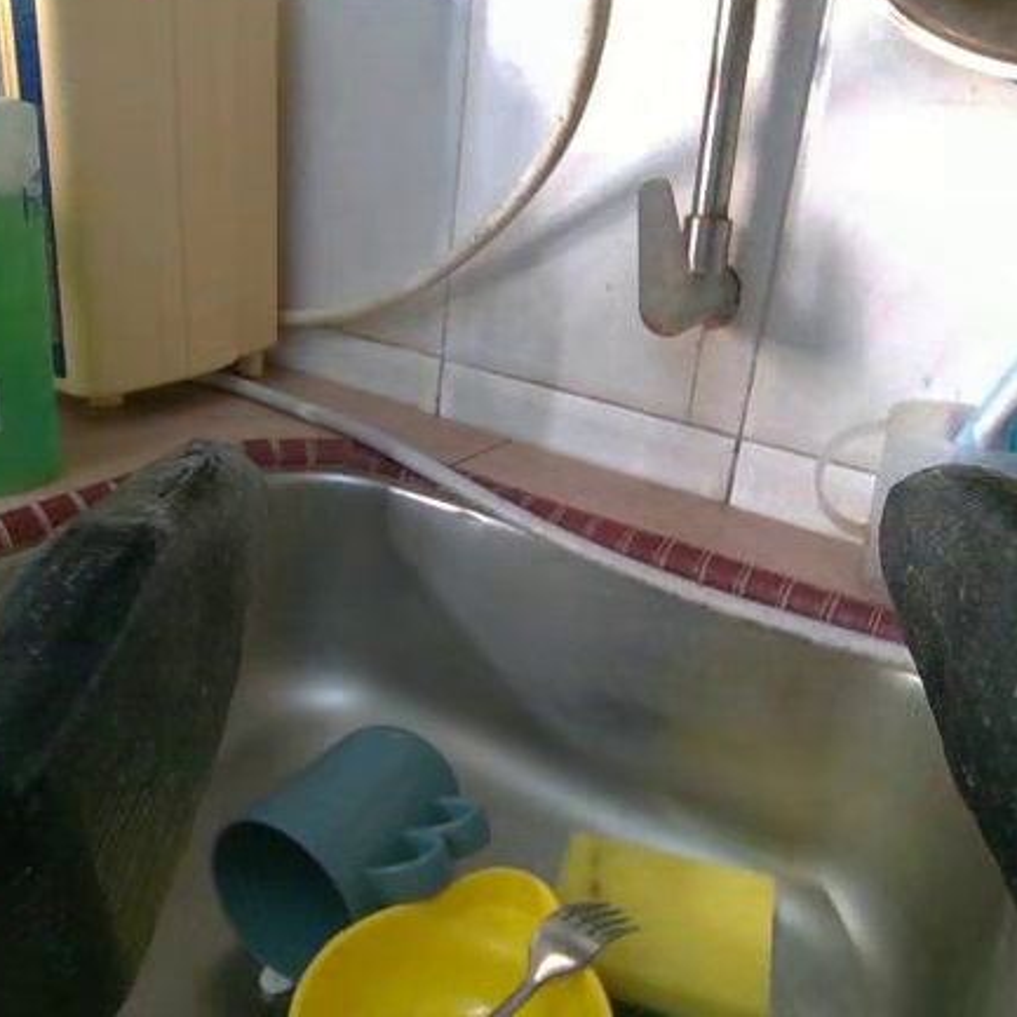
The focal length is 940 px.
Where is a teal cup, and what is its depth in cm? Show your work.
Location: (365, 834)
Edges: (238, 929), (450, 770)
Size in pixels = √((450 − 238)² + (929 − 770)²) = 265 px
Physical size ≈ 11.1 cm
Depth = focal length × physical size / size in pixels = 940 × 11.1 / 265 = 39.4 cm
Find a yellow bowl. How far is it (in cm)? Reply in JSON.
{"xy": [442, 957], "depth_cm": 35.0}
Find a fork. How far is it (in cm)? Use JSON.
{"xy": [574, 933], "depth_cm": 34.3}
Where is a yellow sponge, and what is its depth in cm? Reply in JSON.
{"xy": [694, 959], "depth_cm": 38.1}
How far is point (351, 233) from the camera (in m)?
0.598
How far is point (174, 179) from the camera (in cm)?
51.3
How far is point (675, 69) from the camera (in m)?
0.466
